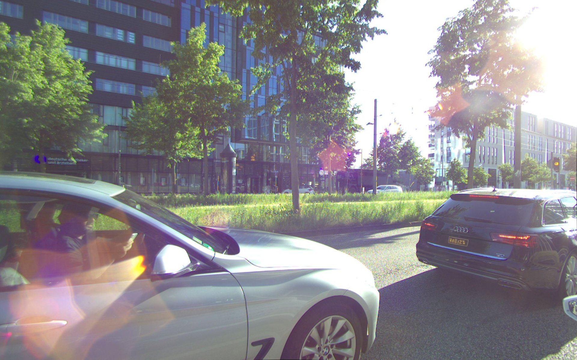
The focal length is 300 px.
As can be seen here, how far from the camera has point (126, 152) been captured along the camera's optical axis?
38.7m

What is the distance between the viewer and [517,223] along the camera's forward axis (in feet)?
12.5

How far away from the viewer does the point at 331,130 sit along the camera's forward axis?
2386cm

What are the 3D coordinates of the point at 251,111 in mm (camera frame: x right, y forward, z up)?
(-1189, 8992, 2063)

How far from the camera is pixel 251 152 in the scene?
53492 millimetres

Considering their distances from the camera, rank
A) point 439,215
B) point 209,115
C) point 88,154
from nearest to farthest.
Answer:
point 439,215 < point 209,115 < point 88,154

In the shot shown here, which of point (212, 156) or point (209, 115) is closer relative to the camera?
point (209, 115)

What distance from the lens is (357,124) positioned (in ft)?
77.5

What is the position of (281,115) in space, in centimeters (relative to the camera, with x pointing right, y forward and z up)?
(-27, 879, 192)

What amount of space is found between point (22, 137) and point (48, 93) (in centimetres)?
402

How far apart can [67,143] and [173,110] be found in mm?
11817

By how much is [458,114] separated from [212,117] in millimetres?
13849

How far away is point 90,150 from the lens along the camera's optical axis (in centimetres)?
3675

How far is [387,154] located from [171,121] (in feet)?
105

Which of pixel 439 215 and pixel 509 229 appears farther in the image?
pixel 439 215

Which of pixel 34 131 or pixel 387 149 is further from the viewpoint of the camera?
pixel 387 149

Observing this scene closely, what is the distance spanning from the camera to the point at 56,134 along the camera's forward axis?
23.2 meters

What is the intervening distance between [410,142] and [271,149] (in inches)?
1217

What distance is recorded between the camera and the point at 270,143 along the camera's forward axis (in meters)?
52.3

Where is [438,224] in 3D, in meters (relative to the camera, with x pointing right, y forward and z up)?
(2.40, 4.79, -0.67)

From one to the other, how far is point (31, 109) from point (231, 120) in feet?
33.5

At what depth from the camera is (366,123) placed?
27.6m

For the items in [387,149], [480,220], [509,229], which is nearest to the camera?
[509,229]
